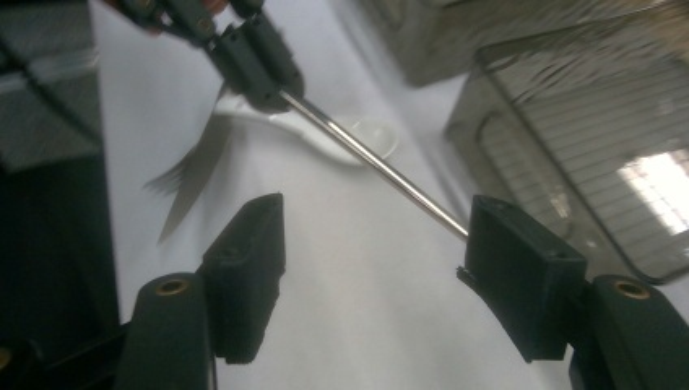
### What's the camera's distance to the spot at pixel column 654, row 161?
The spot at pixel column 654, row 161 sits about 27.0 centimetres away.

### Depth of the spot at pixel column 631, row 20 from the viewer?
The spot at pixel column 631, row 20 sits about 24.3 centimetres away.

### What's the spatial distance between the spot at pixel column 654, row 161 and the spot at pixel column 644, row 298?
roughly 28.3 centimetres

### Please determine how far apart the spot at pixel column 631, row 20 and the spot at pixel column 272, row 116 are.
The distance is about 26.2 centimetres.

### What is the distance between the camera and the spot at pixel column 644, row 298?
Close to 6.2 centimetres.

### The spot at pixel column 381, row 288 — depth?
22.0 centimetres or so.

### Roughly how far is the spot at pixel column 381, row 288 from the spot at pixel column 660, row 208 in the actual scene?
My estimate is 21.1 centimetres.

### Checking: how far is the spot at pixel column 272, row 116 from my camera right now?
27.0 centimetres, roughly.

